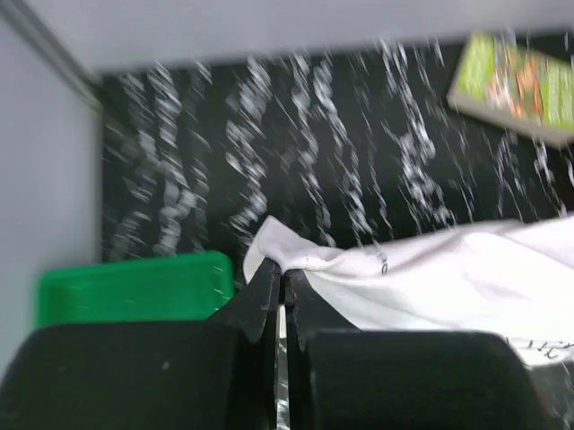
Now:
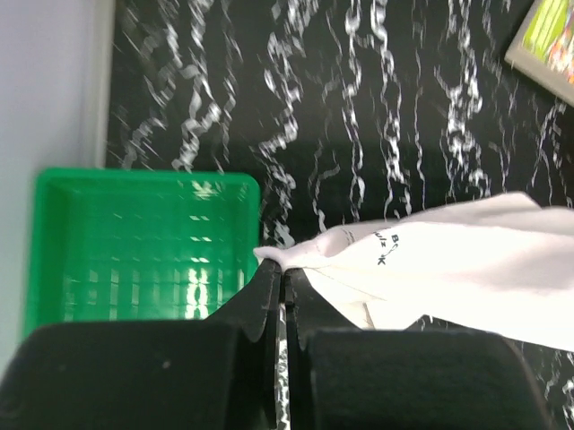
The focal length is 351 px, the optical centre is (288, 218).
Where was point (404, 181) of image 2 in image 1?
[372, 231]
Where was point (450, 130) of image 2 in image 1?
[408, 175]
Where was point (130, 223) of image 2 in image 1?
[124, 308]
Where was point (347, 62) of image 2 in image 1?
[300, 132]
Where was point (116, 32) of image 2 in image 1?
[101, 147]
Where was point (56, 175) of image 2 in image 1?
[53, 276]
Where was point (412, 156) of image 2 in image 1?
[375, 206]
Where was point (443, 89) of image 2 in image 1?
[393, 139]
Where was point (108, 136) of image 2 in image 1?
[100, 234]
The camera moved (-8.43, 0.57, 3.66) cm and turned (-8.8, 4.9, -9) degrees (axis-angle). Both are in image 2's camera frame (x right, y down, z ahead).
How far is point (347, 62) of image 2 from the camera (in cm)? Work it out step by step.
Same point in image 1: (300, 132)
Lens distortion: small
Without the rotation = (300, 132) rotated by (8.8, -4.9, 9) degrees = (288, 73)
Shift in x = 288 − 347 = -59 px
Pixels from centre = 288 − 288 = 0 px
Depth = (focal length × move right − pixels from centre × move ahead) / shift = (351 × (-8.43) − 0 × 3.66) / (-59) = (-2958.93 − 0) / (-59) = -2958.93 / (-59) = 50.2 cm
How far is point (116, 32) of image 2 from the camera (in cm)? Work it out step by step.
Same point in image 1: (101, 147)
Lens distortion: small
Without the rotation = (101, 147) rotated by (8.8, -4.9, 9) degrees = (69, 49)
Shift in x = 69 − 116 = -47 px
Pixels from centre = 69 − 288 = -219 px
Depth = (focal length × move right − pixels from centre × move ahead) / shift = (351 × (-8.43) − (-219) × 3.66) / (-47) = (-2958.93 − (-801.54)) / (-47) = -2157.39 / (-47) = 45.9 cm
